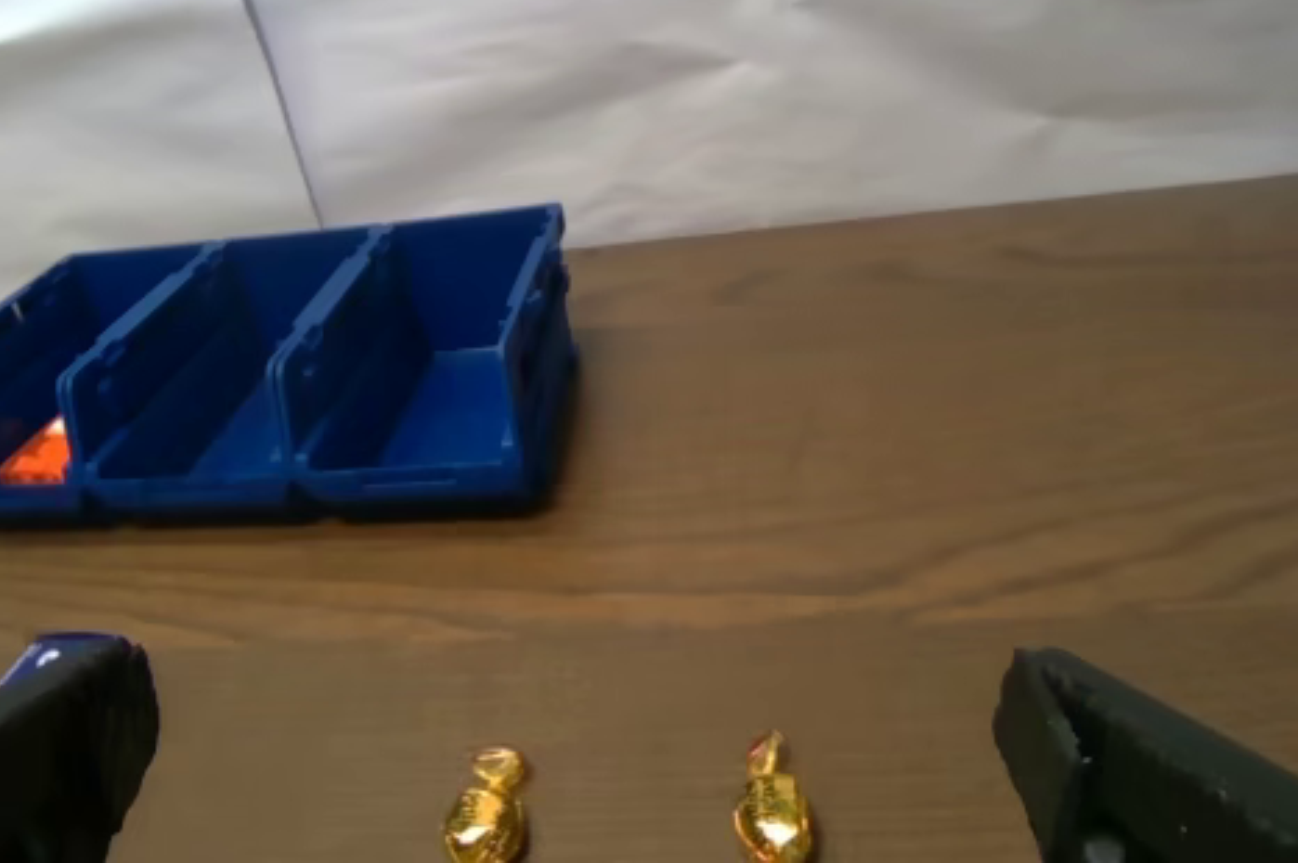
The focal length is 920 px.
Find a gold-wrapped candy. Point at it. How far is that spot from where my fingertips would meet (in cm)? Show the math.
Where the fingertips would meet: at (588, 651), depth ≈ 9.9 cm
Gold-wrapped candy: at (772, 819), depth ≈ 24.0 cm
Ahead = object depth - fingertip depth = 24.0 - 9.9 = 14.1 cm
Right of the fingertips ≈ 4.9 cm
Down from the fingertips ≈ 8.8 cm
Distance = √(ahead² + right² + down²) = √(14.1² + 4.9² + 8.8²) = 17.3 cm
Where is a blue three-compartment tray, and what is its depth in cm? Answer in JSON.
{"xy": [307, 374], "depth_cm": 38.3}
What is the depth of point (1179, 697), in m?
0.269
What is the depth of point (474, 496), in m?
0.370
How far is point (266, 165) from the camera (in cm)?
60.5
